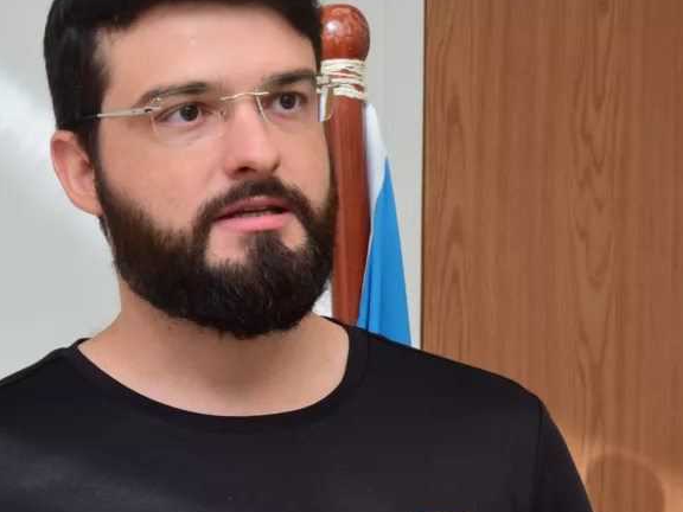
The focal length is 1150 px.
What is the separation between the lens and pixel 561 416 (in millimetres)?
2585

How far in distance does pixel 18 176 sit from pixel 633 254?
1388 mm

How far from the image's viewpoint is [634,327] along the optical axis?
2666 millimetres

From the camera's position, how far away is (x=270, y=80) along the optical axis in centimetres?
104

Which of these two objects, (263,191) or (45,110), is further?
(45,110)

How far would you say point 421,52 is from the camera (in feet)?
8.22

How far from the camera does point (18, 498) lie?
37.8 inches

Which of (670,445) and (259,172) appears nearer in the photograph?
(259,172)

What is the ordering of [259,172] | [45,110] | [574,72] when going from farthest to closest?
[574,72]
[45,110]
[259,172]

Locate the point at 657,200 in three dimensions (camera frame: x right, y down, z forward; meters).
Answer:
(0.73, -0.13, 2.69)

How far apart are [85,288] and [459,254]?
2.70 ft

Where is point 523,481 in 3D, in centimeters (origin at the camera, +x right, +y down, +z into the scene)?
(17, 21, 107)

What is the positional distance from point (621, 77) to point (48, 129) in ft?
4.28

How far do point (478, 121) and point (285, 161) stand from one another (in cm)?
158

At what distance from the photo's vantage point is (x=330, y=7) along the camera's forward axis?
1502mm

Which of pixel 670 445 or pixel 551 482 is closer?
pixel 551 482

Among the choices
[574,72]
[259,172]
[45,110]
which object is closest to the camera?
[259,172]

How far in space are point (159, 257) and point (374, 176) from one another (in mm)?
555

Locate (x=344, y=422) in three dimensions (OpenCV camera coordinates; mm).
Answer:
(3, 154, 1053)

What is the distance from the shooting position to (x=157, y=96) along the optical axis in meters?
1.03

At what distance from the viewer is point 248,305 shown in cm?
101

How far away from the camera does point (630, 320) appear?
266 centimetres

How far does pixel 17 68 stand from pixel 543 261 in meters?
1.21
